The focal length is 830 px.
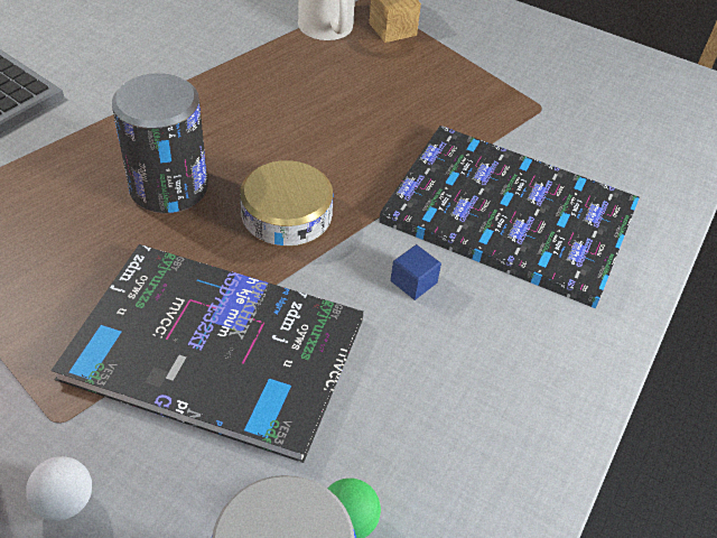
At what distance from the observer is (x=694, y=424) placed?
1578mm

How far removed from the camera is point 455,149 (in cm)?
84.0

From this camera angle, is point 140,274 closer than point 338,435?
No

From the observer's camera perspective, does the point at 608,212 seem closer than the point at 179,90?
No

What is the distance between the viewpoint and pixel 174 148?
0.717 m

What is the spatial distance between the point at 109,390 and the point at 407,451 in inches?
9.18

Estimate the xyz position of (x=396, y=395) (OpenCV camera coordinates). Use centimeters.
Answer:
(3.0, 10.1, 66.4)

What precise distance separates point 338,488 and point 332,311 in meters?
0.174

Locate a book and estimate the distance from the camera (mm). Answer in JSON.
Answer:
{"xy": [513, 214], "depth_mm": 784}

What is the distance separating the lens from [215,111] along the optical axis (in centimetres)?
87.8

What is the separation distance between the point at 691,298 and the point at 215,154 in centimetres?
129.4

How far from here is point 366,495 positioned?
56.3 centimetres

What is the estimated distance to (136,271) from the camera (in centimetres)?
71.1

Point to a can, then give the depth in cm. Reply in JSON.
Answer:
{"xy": [286, 203], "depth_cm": 74.6}

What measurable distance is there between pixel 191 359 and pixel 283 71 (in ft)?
1.330

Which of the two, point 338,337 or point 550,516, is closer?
point 550,516

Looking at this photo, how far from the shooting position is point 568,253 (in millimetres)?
755

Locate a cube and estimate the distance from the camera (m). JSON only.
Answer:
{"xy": [415, 271], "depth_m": 0.710}

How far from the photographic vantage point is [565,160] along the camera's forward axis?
863 millimetres

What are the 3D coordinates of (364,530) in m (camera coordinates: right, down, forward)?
(0.004, 0.176, 0.559)
